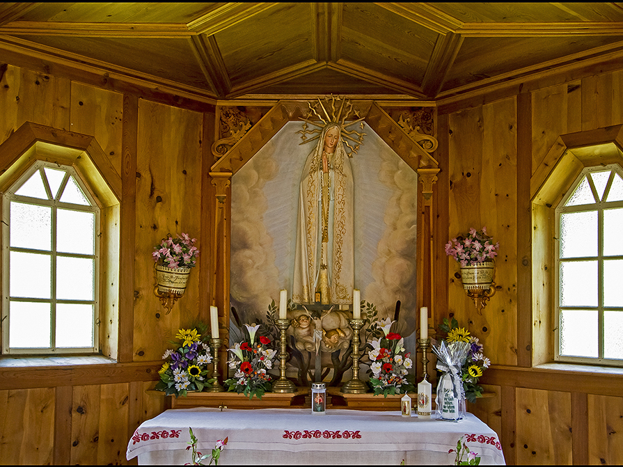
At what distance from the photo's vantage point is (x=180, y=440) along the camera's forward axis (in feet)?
12.3

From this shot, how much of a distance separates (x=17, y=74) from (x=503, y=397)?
3.90 m

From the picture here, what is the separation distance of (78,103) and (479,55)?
9.09 feet

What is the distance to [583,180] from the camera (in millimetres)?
4358

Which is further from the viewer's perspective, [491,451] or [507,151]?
[507,151]

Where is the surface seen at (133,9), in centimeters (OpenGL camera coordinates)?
(-104, 131, -362)

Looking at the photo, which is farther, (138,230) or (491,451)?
(138,230)

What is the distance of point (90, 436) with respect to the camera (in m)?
4.14

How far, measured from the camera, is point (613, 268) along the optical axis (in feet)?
13.6

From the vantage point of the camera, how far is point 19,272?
4.16 metres

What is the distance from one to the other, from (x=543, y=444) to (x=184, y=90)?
3622 mm

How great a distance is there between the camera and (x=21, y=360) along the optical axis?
13.2ft

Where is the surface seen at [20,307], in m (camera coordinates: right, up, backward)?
(-1.94, -0.49, -4.15)

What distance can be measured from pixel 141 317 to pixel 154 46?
1882 millimetres

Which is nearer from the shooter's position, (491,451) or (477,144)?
(491,451)

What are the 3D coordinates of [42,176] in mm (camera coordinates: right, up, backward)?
(-1875, 398, -4346)

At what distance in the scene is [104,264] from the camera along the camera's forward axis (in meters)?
4.52

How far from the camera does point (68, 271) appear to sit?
14.5 feet

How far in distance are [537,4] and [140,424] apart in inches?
141

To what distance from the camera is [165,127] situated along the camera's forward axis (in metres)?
4.68

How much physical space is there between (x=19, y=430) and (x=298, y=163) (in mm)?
2644
